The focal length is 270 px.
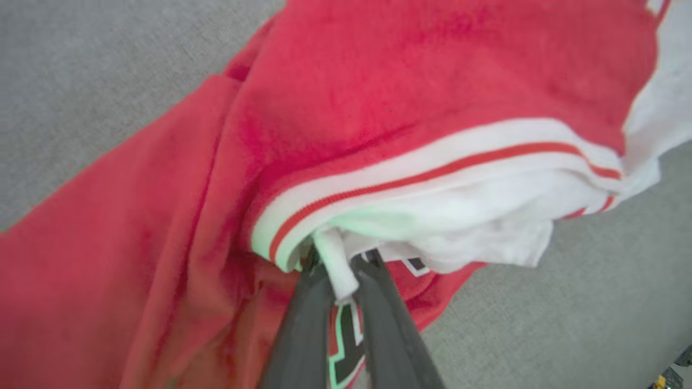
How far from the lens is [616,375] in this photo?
0.155m

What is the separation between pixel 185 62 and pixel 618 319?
28.2 centimetres

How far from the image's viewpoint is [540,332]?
0.146m

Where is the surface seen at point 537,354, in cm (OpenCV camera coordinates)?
(11.1, 9.7, 14.7)

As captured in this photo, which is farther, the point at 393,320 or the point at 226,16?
the point at 226,16

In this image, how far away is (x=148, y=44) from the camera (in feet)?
0.403

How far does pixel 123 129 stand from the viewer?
0.120 metres

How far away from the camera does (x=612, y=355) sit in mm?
153

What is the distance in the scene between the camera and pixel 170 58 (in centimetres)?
12.3

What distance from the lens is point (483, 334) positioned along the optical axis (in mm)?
143

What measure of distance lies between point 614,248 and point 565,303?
0.044m

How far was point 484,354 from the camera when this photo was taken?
144 mm

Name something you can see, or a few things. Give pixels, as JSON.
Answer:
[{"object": "garment", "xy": [433, 81]}]

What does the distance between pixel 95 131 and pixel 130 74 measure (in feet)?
0.103

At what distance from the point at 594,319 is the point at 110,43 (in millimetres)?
303

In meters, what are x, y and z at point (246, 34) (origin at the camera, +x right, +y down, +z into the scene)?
(-0.047, -0.073, 0.124)

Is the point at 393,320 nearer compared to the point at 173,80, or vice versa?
the point at 393,320
